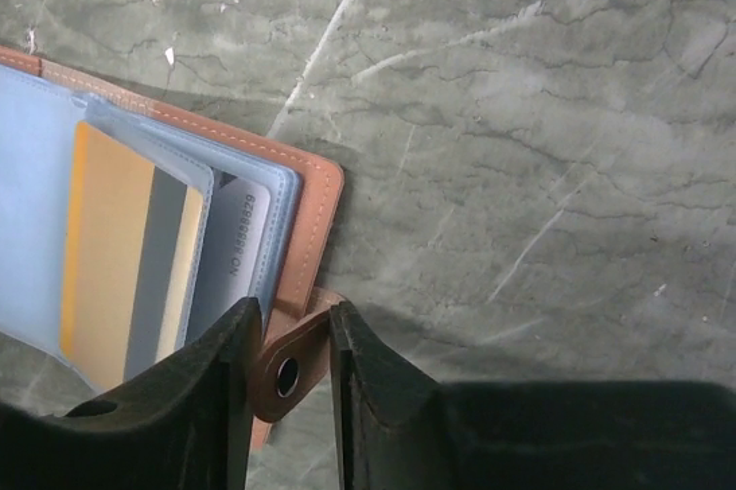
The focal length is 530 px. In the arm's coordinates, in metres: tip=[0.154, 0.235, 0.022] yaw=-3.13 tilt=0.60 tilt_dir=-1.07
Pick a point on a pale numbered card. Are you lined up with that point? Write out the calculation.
Pale numbered card: at (238, 242)
Going straight down, the gripper lands at: (304, 305)
Gap right in the picture ≈ -0.021 m
Gap up in the picture ≈ 0.015 m
Picture right, in the arm's axes = (cos(yaw), sin(yaw)) = (cos(-3.13), sin(-3.13)) = (-1.000, -0.012)
Picture up, in the arm's axes = (-sin(yaw), cos(yaw)) = (0.012, -1.000)
Move = gap right × picture right + gap up × picture up = -0.021 × (-1.000, -0.012) + 0.015 × (0.012, -1.000) = (0.021, -0.015) m
New position = tip + move = (0.154, 0.235) + (0.021, -0.015) = (0.175, 0.220) m
Distance to move = √(0.021² + (-0.015)²) = 0.026 m
Lined up (within 0.02 m)? 0.026 ≥ 0.02, so no
